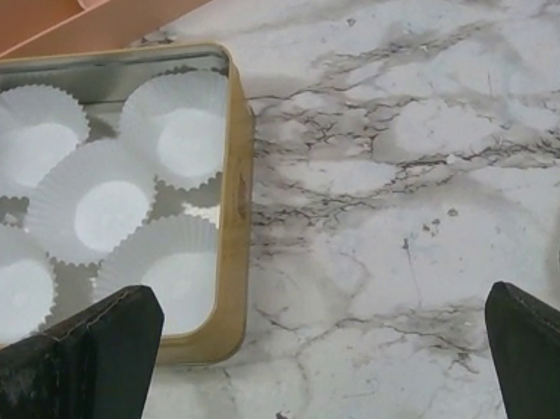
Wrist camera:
(1) Which direction in the camera image, right or left, would you advise sending the gripper so it ends up nearer the white paper cup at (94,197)?
Solution: Left.
(2) If you ran np.fliplr on the photo, which side would the white paper cup appear on, left or right?
Solution: Right.
